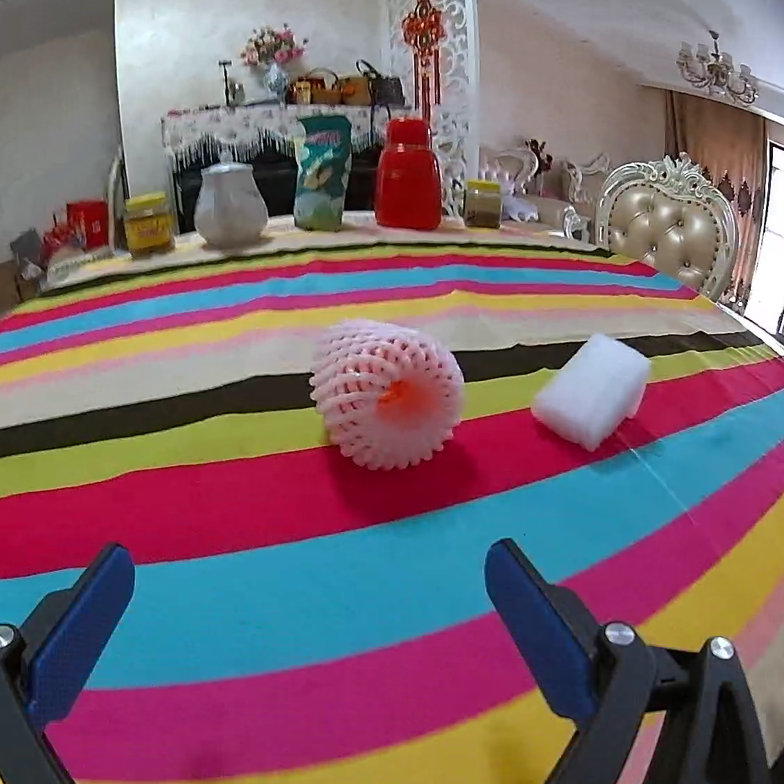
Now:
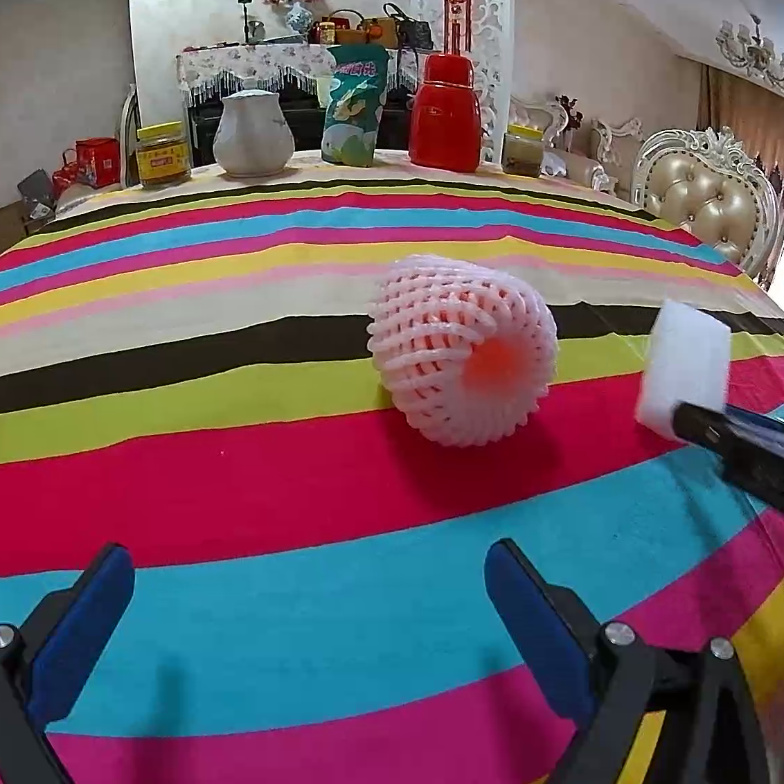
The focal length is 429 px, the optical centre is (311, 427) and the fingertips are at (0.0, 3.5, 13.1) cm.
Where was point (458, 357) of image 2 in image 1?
[370, 398]
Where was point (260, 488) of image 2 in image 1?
[228, 506]
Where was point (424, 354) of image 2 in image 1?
[343, 397]
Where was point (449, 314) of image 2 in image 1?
[360, 366]
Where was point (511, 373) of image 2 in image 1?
[420, 409]
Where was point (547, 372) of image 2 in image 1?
[455, 405]
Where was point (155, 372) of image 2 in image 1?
[146, 423]
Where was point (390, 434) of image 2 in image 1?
[331, 463]
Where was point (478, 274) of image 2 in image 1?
[387, 333]
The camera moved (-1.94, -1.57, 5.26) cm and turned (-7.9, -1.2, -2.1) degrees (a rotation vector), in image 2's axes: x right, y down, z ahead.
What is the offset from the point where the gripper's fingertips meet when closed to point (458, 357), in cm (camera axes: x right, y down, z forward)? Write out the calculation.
Same point in image 1: (370, 398)
Lens distortion: too large to triangulate
Estimated depth: about 15.1 cm
Right of the camera: about 5.5 cm
Down from the camera: about -2.6 cm
Offset = (right, down, depth) - fingertips = (5.5, -2.6, 15.1) - (0.0, 3.5, 13.1) = (5.5, -6.1, 2.0) cm
Between the fingers? no
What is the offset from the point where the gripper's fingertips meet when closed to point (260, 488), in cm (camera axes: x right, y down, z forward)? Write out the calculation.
Same point in image 1: (228, 506)
Lens distortion: small
Corrected for the turn = (228, 506) rotated by (7.9, 1.2, 2.1) degrees = (237, 443)
Disparity in y = 443 - 488 = -45 px
Pixels from centre = 443 - 427 = 16 px
Depth = (focal length * move down - pixels from centre * move ahead) / disparity = (429 * (-1.57) - 16 * 5.26) / (-45) = (-673.53 - 84.16) / (-45) = -757.69 / (-45) = 16.8 cm
Right of the camera = (x - centre x) * depth / focal length = (260 - 311) * 16.8 / 429 = -2.0 cm
Down from the camera = (y - centre y) * depth / focal length = (488 - 427) * 16.8 / 429 = 2.4 cm
Offset = (right, down, depth) - fingertips = (-2.0, 2.4, 16.8) - (0.0, 3.5, 13.1) = (-2.0, -1.1, 3.7) cm
Between the fingers? no
